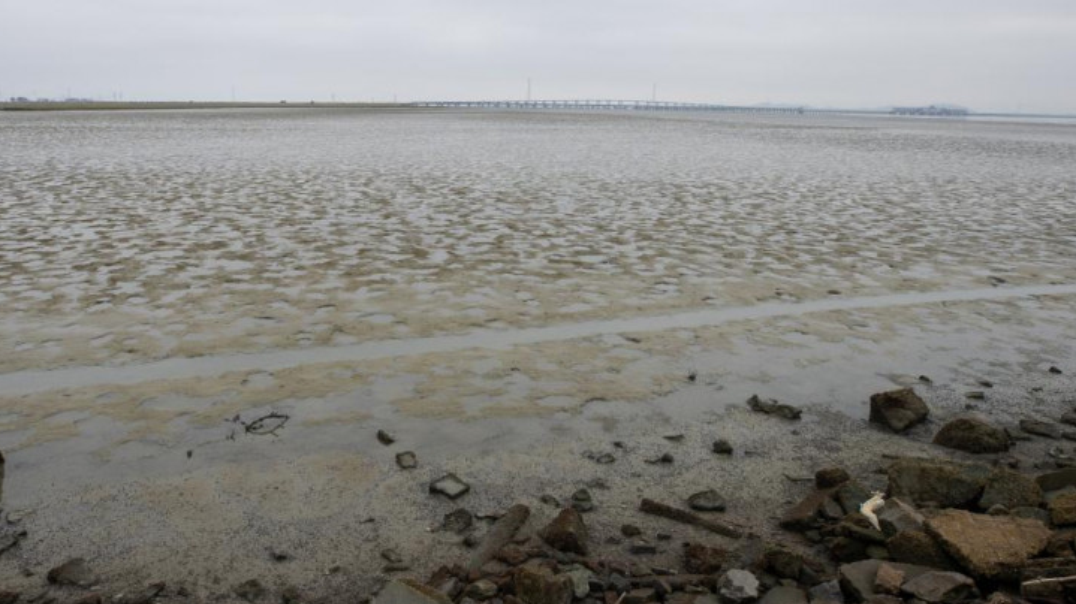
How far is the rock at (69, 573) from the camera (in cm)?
473.8
